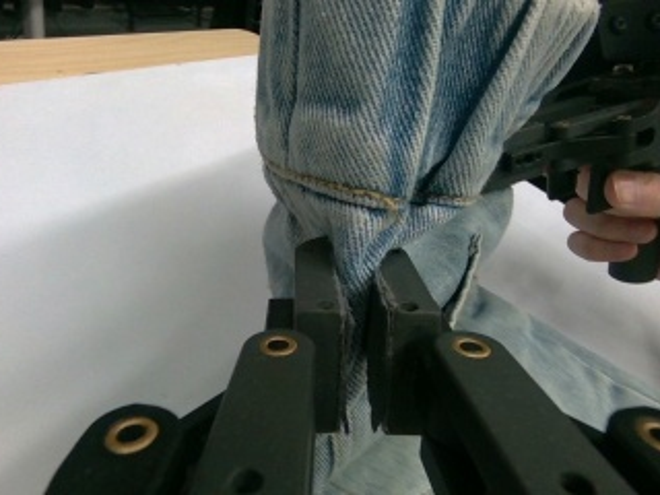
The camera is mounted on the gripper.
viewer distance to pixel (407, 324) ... 76 mm
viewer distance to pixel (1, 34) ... 1523 mm
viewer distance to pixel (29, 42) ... 349 mm
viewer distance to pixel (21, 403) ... 146 mm
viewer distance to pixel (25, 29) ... 1422 mm
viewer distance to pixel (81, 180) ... 230 mm
